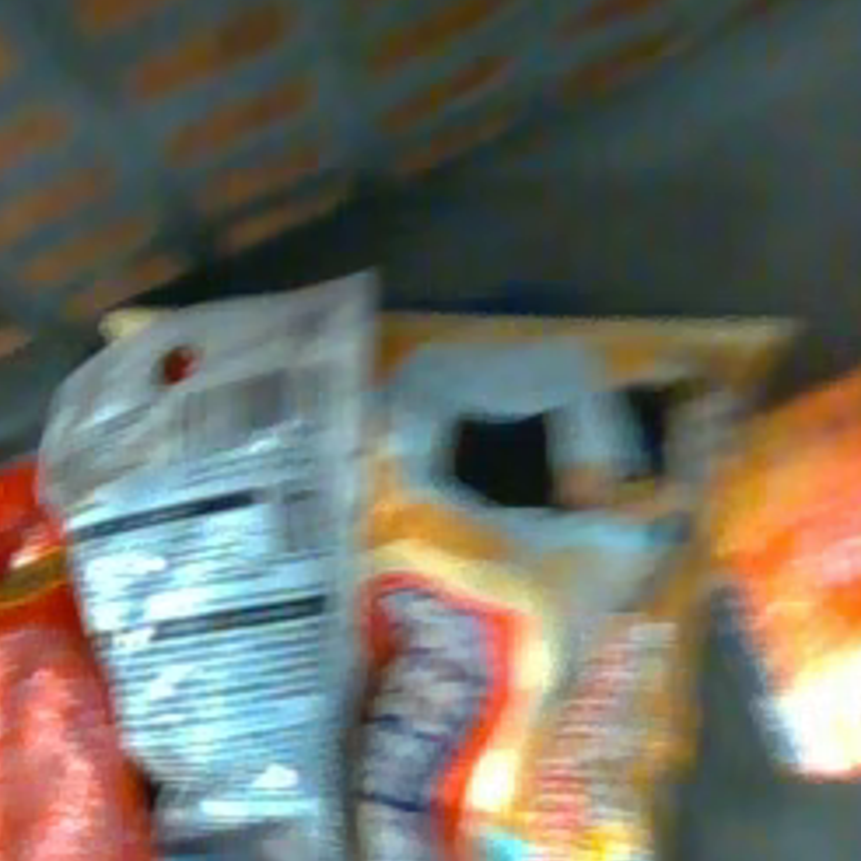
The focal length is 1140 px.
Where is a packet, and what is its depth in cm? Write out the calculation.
Pixel: (204, 418)
Endpoints: (87, 622), (349, 629)
Size in the image = sqrt((349 - 87)**2 + (629 - 622)**2) = 262 px
Real size ~ 4.9 cm
Depth = focal length * real size / size in the image = 1140 * 4.9 / 262 = 21.3 cm
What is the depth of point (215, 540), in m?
0.20
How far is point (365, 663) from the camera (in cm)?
21.3
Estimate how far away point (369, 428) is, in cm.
21.6
